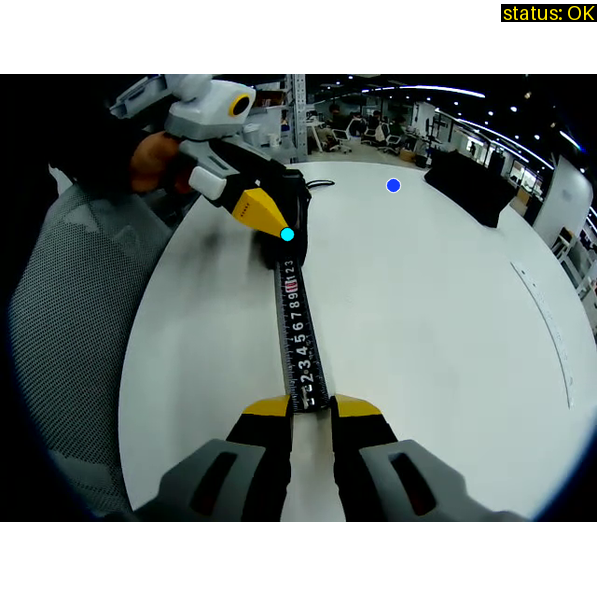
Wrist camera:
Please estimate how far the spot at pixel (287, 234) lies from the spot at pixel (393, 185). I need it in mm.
332 mm

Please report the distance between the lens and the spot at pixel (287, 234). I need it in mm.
166 mm

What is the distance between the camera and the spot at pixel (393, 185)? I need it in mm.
342 mm

